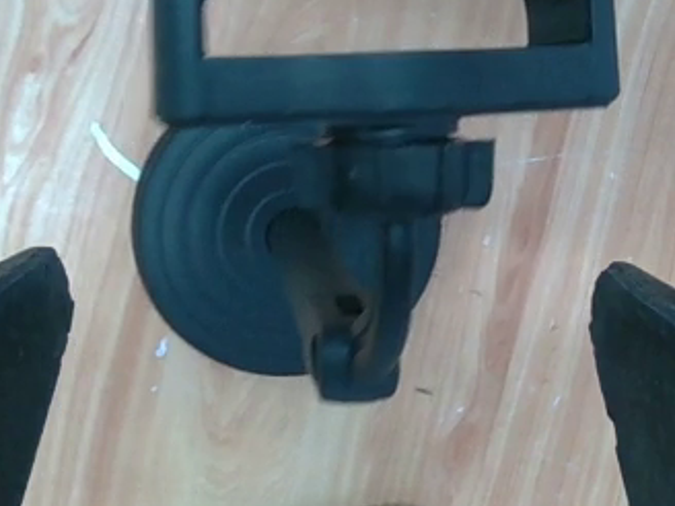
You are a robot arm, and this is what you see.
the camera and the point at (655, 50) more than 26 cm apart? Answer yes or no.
Yes
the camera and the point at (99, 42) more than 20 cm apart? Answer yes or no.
Yes
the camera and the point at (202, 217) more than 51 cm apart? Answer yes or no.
No
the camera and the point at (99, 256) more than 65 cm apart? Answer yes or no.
No
